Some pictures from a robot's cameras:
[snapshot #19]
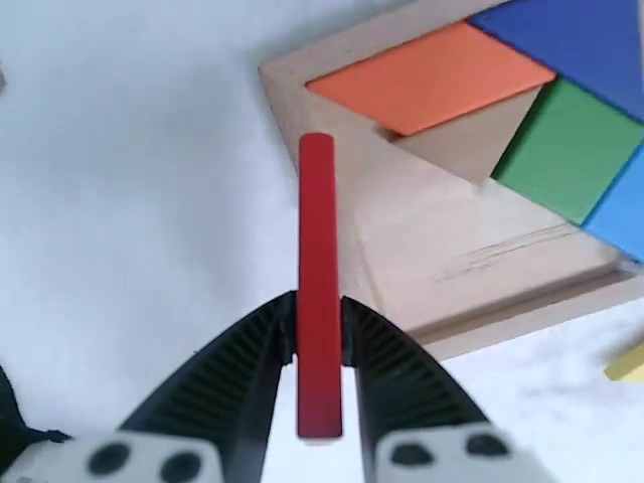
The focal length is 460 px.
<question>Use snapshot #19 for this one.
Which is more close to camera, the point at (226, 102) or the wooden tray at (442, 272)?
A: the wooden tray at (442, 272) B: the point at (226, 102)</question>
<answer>B</answer>
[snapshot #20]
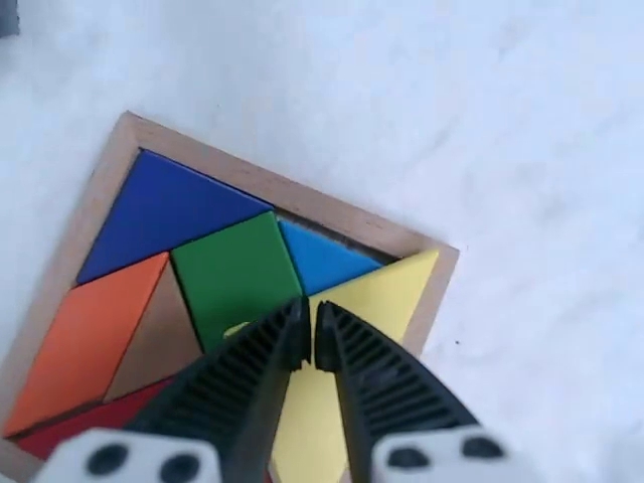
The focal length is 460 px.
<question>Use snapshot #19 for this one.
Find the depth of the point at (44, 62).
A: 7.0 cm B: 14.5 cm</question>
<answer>B</answer>
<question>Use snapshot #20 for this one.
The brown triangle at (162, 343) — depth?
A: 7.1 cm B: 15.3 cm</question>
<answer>B</answer>
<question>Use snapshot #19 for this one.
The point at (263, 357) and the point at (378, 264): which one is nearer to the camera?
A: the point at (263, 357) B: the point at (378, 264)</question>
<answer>A</answer>
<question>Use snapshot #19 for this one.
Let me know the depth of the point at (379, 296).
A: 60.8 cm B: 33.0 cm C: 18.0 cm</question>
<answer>C</answer>
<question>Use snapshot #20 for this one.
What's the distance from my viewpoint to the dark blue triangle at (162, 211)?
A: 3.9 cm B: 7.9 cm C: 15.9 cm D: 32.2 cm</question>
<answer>C</answer>
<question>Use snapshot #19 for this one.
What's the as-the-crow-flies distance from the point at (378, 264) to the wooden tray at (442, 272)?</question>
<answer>2.6 cm</answer>
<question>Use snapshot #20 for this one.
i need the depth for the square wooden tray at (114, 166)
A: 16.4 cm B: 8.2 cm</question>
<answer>A</answer>
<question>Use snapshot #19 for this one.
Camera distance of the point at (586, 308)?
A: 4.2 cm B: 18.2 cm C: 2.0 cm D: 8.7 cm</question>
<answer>B</answer>
